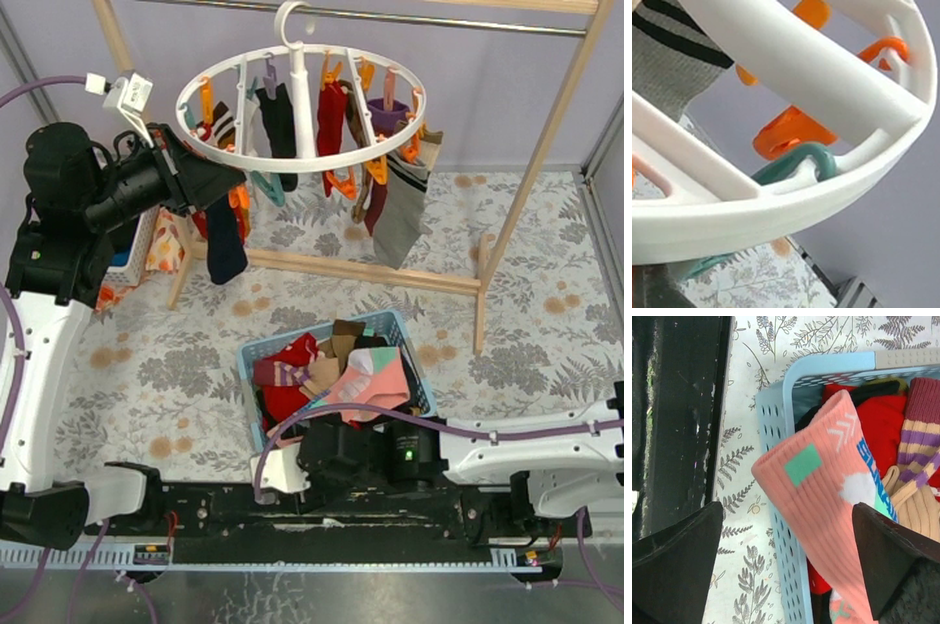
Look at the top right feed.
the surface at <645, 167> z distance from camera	128 mm.
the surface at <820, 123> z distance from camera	188 mm.
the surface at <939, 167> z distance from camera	882 mm.
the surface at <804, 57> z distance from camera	186 mm.
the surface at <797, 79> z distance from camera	186 mm.
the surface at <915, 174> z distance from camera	899 mm.
